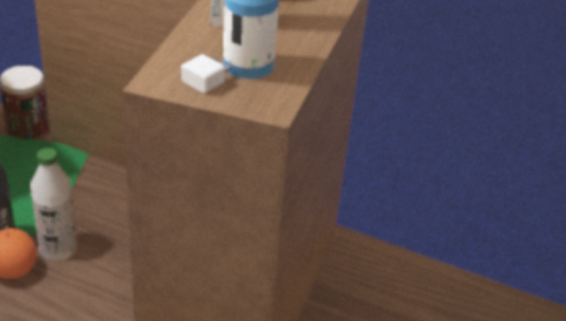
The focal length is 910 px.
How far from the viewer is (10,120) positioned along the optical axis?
1.718m

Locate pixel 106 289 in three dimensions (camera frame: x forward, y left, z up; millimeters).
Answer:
(1446, 285, -208)

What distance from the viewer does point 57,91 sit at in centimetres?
166.5

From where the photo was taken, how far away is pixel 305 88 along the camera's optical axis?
1.068m

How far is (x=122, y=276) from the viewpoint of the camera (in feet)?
4.828

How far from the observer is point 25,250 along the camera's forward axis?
1.414m

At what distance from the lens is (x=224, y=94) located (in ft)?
3.436

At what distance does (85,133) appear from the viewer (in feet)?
5.560

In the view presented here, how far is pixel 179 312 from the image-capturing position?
48.62 inches

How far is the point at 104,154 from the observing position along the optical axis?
1.703 m
